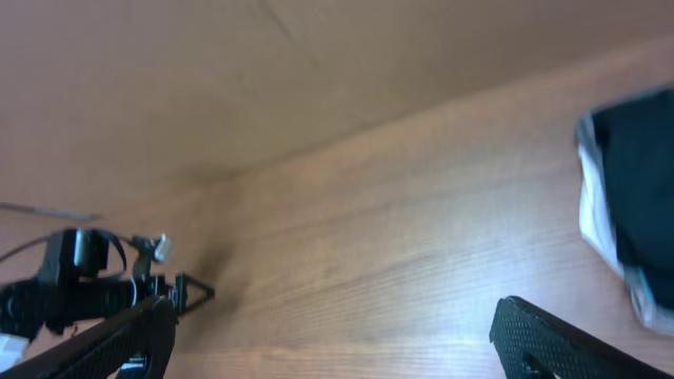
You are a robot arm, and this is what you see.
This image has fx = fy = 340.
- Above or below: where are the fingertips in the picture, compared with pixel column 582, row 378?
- above
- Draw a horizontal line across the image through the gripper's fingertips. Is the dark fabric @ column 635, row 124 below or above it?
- above
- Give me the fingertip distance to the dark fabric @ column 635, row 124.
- 38.0 cm
